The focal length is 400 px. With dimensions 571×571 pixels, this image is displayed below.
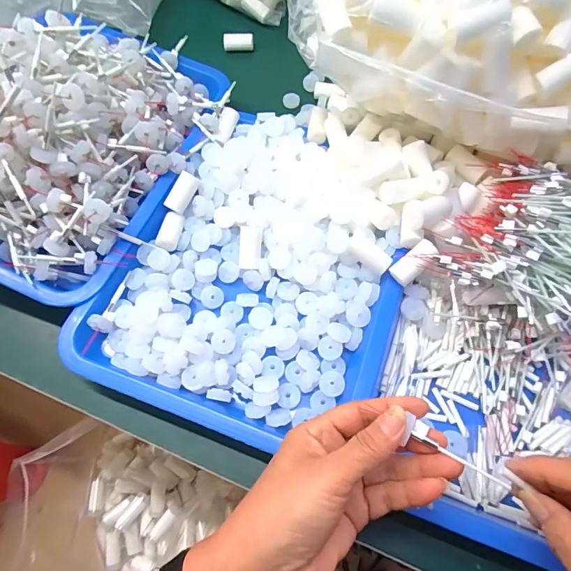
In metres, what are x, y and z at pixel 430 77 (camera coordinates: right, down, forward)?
(0.116, -0.167, 0.320)

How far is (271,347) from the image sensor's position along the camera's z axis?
348 millimetres

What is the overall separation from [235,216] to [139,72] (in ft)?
0.617

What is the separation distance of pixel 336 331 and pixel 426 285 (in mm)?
93

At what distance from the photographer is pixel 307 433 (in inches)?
9.86

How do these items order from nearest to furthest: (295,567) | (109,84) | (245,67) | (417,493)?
1. (295,567)
2. (417,493)
3. (109,84)
4. (245,67)

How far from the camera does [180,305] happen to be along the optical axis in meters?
0.369

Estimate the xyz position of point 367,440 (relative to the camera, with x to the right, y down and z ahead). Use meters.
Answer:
(0.047, 0.090, 0.231)

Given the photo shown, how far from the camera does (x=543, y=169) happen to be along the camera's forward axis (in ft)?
1.139

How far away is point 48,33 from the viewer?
1.235 feet

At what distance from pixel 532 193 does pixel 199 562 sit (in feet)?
1.184

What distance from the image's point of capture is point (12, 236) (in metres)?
0.356

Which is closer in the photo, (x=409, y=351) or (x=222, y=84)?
(x=409, y=351)

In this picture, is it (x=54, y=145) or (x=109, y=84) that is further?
(x=109, y=84)

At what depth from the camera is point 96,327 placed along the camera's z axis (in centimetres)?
34.3

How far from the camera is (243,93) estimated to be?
1.911ft

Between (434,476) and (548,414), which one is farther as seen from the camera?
(548,414)

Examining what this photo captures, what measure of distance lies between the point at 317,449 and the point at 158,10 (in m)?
0.646

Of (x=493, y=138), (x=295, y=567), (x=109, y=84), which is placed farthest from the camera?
(x=109, y=84)

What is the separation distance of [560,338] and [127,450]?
59.5cm

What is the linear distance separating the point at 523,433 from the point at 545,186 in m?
0.201

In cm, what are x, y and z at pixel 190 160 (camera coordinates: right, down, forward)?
(-10.0, -13.1, 42.2)

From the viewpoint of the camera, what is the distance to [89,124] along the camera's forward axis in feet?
1.188
